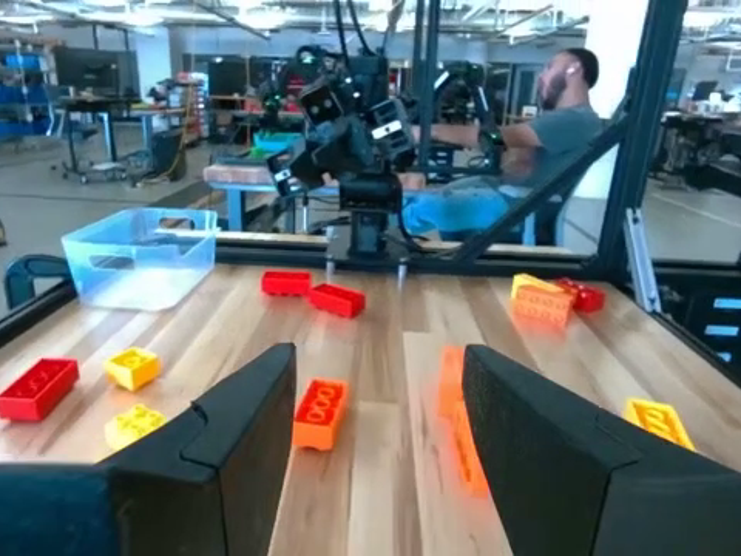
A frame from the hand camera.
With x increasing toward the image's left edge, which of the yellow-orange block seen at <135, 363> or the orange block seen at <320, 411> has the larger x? the yellow-orange block
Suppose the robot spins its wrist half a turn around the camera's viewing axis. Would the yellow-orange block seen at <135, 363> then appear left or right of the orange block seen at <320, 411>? right
